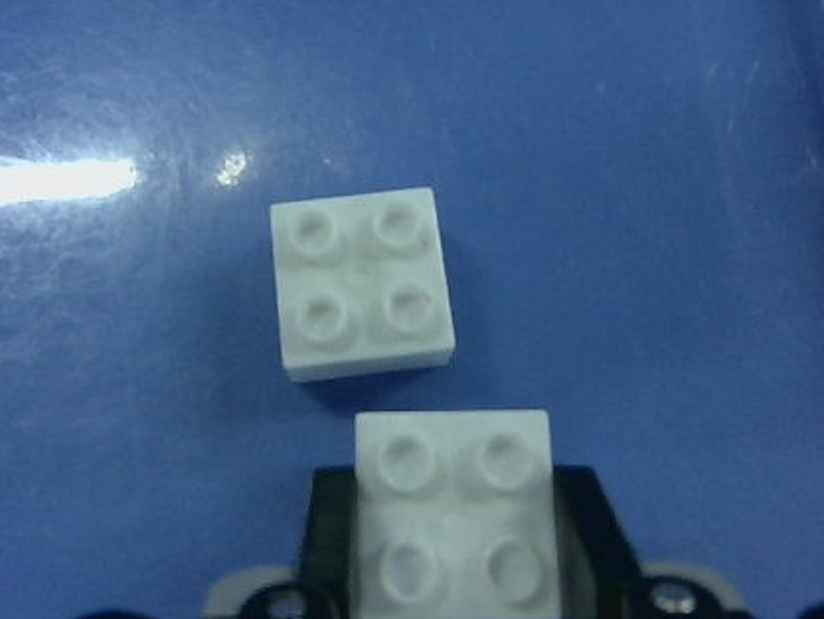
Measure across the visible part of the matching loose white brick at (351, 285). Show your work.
Physical size: about 3.2 cm
Endpoints: (277, 294), (446, 274)
Size in the image = sqrt((446 - 277)^2 + (294 - 274)^2) = 170 px
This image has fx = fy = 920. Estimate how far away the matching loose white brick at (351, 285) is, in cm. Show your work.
Distance from the camera = focal length * physical size / size in the image = 920 * 3.2 / 170 = 17.3 cm
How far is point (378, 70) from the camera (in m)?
0.21
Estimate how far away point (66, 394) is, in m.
0.18
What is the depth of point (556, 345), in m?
0.19
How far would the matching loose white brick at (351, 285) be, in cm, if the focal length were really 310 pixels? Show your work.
Distance from the camera = focal length * physical size / size in the image = 310 * 3.2 / 170 = 5.8 cm
